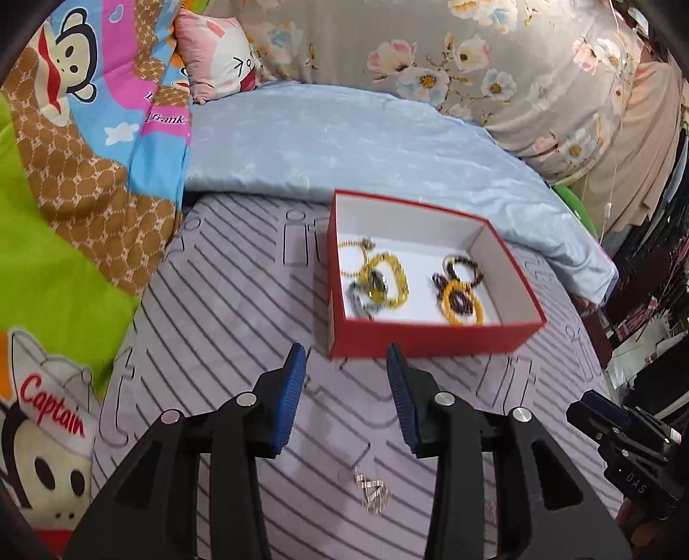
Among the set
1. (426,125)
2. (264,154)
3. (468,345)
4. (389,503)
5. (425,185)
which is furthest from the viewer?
(426,125)

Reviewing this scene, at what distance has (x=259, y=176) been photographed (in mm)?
339

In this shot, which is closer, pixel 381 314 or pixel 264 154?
pixel 381 314

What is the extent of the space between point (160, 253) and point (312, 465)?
31.0cm

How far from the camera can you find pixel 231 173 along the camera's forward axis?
0.331m

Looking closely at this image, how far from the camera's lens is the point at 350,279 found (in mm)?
293

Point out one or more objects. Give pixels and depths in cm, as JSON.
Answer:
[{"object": "silver watch", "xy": [366, 297], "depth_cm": 27.9}, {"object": "silver earring", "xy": [372, 495], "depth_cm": 15.4}, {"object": "red box", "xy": [430, 342], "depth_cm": 21.5}, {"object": "light blue quilt", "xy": [344, 142], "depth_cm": 47.9}]

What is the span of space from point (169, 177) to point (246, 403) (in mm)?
365

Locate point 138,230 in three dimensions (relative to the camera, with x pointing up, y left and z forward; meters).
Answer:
(0.067, 0.280, 0.276)

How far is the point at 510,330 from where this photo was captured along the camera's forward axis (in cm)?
21.6

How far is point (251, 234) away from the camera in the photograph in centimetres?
30.9

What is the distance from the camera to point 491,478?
0.550 ft

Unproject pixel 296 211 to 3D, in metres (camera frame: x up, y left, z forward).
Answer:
(0.095, 0.067, 0.355)

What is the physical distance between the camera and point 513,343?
0.248m

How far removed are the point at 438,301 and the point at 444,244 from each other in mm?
113

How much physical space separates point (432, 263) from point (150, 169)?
16.81 inches

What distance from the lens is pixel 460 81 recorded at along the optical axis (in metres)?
0.788

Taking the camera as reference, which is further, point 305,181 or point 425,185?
point 425,185
